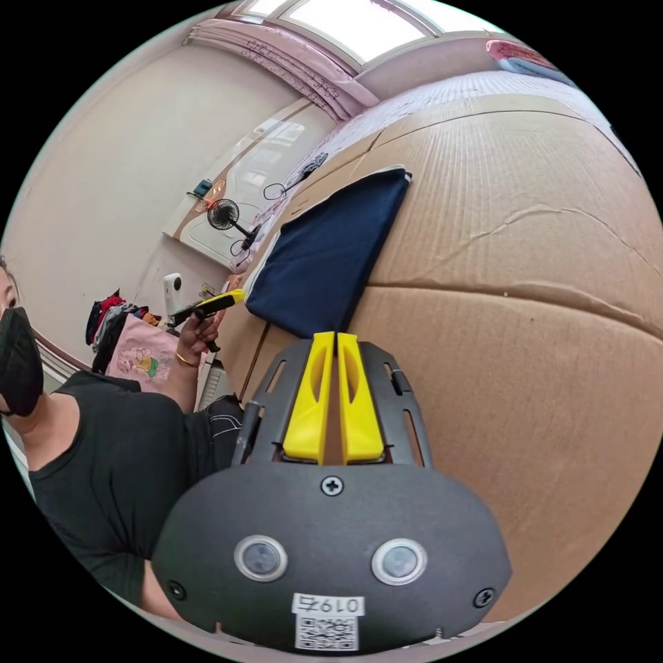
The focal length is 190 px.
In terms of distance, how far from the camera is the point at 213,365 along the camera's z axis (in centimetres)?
119.8

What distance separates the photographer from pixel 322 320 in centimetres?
26.3

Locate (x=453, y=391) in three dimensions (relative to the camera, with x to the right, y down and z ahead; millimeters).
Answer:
(100, 46, 138)

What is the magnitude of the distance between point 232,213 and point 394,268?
138.2 centimetres

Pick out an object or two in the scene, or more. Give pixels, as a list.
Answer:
- cardboard sheet (518, 276)

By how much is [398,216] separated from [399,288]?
144mm

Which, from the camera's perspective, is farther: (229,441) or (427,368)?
(229,441)

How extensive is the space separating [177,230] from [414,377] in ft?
6.402

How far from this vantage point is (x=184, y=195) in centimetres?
112.7

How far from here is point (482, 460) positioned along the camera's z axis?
9.9 cm

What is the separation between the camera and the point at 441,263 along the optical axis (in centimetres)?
18.8

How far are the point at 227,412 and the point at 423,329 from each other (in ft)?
1.480

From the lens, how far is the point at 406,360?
0.179 meters

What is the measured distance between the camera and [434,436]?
134mm

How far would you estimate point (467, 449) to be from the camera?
0.365 ft

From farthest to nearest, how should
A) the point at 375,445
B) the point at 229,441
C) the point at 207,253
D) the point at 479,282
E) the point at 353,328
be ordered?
1. the point at 207,253
2. the point at 229,441
3. the point at 353,328
4. the point at 479,282
5. the point at 375,445

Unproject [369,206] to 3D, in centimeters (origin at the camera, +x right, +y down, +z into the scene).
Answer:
(6.4, -22.4, 28.9)

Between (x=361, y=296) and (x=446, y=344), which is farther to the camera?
(x=361, y=296)
